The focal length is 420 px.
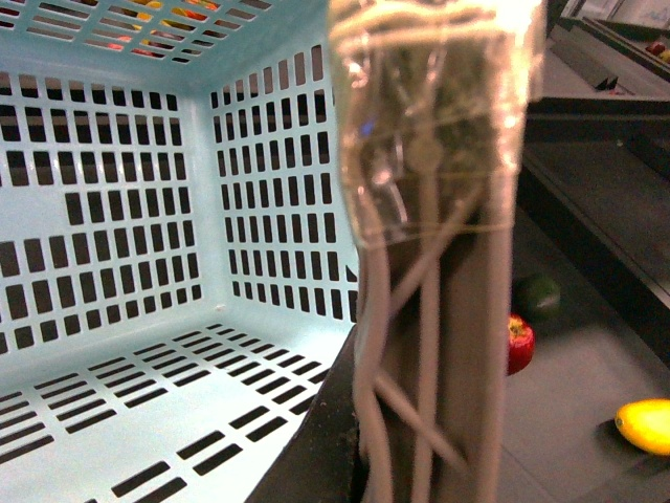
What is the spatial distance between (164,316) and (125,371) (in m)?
0.059

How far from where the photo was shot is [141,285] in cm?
31.4

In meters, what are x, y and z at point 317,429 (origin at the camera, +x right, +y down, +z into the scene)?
(-0.003, 0.028, 0.068)

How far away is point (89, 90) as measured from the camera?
262 mm

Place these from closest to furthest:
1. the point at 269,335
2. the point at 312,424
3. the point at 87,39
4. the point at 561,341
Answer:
the point at 312,424
the point at 87,39
the point at 269,335
the point at 561,341

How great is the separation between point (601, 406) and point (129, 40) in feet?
2.304

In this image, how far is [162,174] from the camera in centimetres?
31.6

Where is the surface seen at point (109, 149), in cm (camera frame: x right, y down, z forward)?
(-15.4, -7.4, 28.5)

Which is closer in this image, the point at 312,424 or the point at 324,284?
the point at 312,424

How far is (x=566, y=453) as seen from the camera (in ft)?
1.703

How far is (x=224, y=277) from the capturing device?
1.155 feet

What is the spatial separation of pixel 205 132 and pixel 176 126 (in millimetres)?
22

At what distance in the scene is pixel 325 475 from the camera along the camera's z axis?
61 millimetres

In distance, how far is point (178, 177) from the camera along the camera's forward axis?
1.069 feet

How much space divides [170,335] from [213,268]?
6.3cm

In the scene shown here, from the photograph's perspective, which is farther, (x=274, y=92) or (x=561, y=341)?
(x=561, y=341)

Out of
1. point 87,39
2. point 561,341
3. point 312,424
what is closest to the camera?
point 312,424

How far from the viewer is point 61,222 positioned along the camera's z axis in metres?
0.271

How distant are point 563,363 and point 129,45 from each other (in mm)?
683

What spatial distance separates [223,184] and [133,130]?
0.077 m

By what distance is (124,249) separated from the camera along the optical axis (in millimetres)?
305

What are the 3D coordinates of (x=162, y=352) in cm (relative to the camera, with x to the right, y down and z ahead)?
(-12.3, 6.8, 29.7)

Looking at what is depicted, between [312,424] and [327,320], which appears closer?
[312,424]
